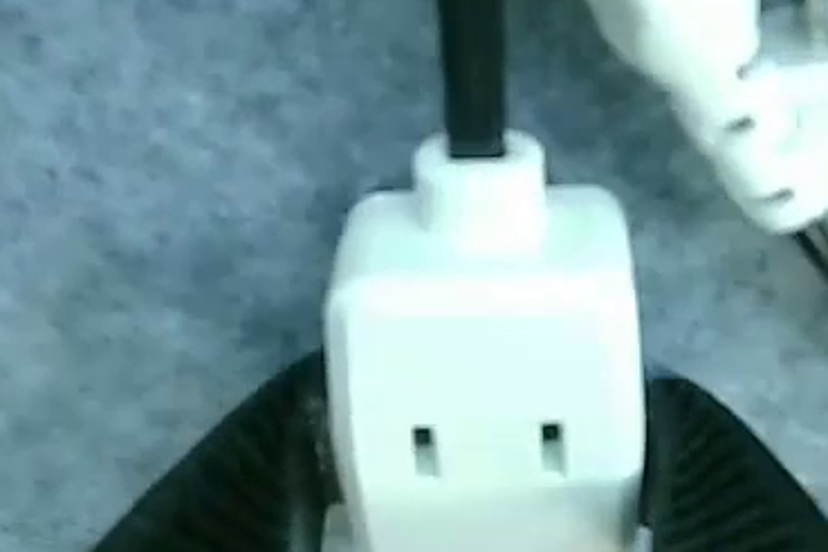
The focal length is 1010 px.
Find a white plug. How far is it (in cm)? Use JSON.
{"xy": [483, 333], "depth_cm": 9.1}
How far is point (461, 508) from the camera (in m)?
0.101
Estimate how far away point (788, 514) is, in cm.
9.2
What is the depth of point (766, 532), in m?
0.090
